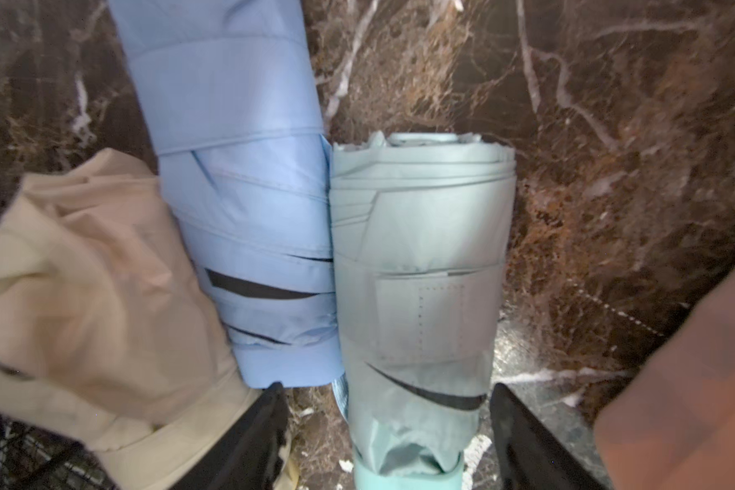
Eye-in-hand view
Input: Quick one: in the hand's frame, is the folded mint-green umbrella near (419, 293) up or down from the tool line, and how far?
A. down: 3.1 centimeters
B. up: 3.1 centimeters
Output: B.
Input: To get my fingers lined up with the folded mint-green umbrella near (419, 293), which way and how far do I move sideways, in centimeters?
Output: right: 1.1 centimeters
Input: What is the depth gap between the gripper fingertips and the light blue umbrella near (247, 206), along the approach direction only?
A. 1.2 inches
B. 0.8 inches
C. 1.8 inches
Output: A.
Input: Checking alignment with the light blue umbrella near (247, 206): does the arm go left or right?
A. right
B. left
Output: B.
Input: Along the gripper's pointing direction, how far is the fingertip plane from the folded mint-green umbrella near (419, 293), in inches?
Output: 0.5 inches
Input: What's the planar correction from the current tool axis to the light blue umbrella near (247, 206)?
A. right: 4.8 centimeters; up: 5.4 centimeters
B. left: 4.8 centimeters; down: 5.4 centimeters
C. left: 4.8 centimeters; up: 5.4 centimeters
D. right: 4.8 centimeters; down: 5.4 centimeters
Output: C.
